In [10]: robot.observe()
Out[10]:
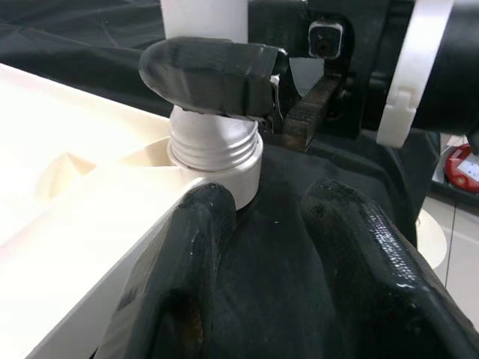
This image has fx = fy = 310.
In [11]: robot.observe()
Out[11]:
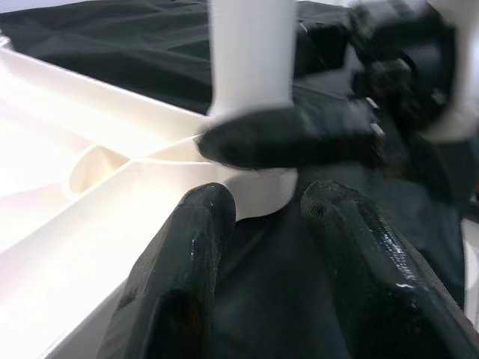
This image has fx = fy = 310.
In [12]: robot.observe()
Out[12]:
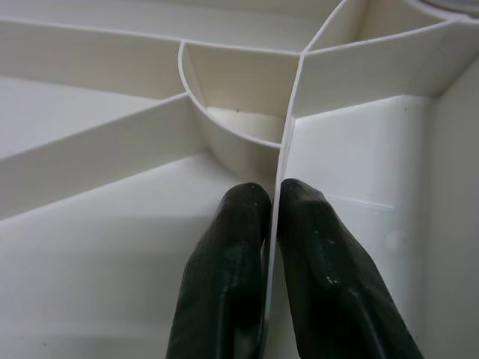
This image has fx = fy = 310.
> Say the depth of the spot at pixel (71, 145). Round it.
Around 11cm
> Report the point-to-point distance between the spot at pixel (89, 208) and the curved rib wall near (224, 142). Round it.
Around 7cm
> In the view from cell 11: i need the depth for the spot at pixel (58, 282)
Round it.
Around 12cm
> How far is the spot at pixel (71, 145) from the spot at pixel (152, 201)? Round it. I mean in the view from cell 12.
Around 4cm
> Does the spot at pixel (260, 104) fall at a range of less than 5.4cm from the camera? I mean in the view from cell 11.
No
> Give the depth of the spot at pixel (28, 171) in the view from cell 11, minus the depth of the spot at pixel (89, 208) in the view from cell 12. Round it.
4cm
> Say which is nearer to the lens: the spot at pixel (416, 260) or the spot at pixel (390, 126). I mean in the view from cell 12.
The spot at pixel (416, 260)
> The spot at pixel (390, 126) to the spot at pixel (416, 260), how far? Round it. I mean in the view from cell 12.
Around 5cm
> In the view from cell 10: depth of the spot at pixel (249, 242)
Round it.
Around 16cm
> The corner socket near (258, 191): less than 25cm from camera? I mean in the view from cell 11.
Yes
